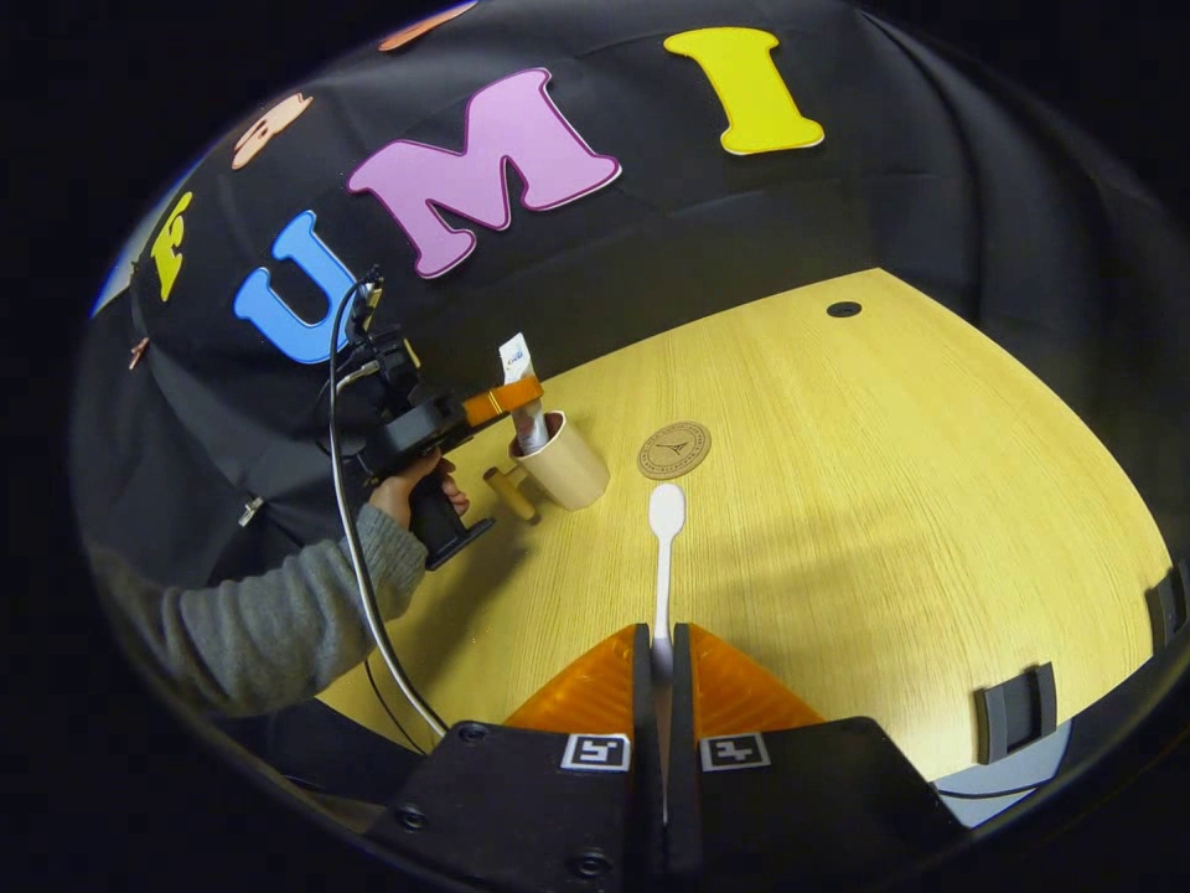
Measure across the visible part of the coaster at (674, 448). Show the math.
Real size ~ 9.4 cm
Edges: (639, 468), (710, 432)
Size in pixels = sqrt((710 - 639)**2 + (468 - 432)**2) = 80 px
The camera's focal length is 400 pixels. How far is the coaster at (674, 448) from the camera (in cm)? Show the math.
Depth = focal length * real size / size in pixels = 400 * 9.4 / 80 = 47.0 cm
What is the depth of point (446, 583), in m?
0.47
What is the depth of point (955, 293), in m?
0.49
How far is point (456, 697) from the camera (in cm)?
32.0
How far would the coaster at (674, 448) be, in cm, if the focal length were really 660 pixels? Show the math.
Depth = focal length * real size / size in pixels = 660 * 9.4 / 80 = 77.5 cm
